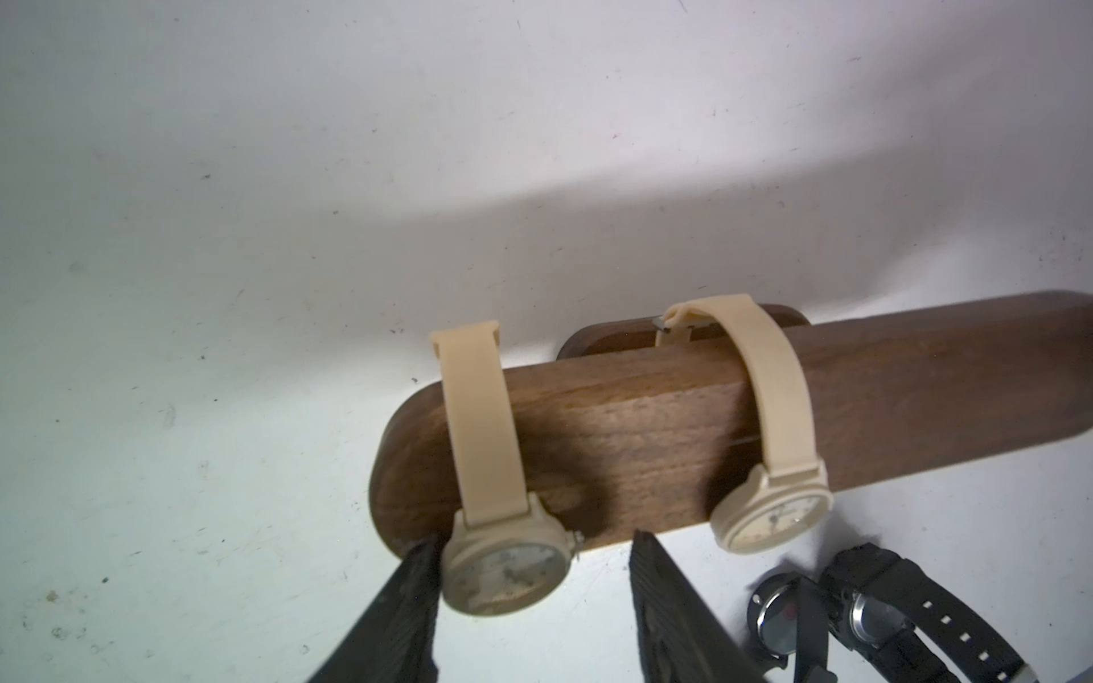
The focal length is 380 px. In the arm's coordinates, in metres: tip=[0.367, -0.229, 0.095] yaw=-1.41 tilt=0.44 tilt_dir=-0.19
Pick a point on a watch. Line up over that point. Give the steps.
Watch: pixel (505, 570)
Going straight down, the gripper lands at: (540, 553)
Error right in the image ~ -0.010 m
Error up in the image ~ 0.003 m
Image right, in the arm's axes = (cos(yaw), sin(yaw)) = (cos(-1.41), sin(-1.41)) = (0.160, -0.987)
Image up, in the arm's axes = (-sin(yaw), cos(yaw)) = (0.987, 0.160)
Move = error right * image right + error up * image up = -0.010 * (0.160, -0.987) + 0.003 * (0.987, 0.160) = (0.001, 0.010) m
Goal = tip + move = (0.367, -0.229) + (0.001, 0.010) = (0.368, -0.219) m
Length of the move = sqrt(0.001**2 + 0.010**2) = 0.010 m
Lined up before the move (within 0.02 m)? 0.010 < 0.02, so yes
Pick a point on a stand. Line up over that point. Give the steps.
Stand: pixel (638, 437)
Going straight down, the gripper lands at: (540, 553)
Error right in the image ~ 0.025 m
Error up in the image ~ 0.027 m
Image right, in the arm's axes = (cos(yaw), sin(yaw)) = (cos(-1.41), sin(-1.41)) = (0.160, -0.987)
Image up, in the arm's axes = (-sin(yaw), cos(yaw)) = (0.987, 0.160)
Move = error right * image right + error up * image up = 0.025 * (0.160, -0.987) + 0.027 * (0.987, 0.160) = (0.031, -0.020) m
Goal = tip + move = (0.367, -0.229) + (0.031, -0.020) = (0.398, -0.249) m
Length of the move = sqrt(0.031**2 + (-0.020)**2) = 0.037 m
Lined up before the move (within 0.02 m)? 0.037 >= 0.02, so no
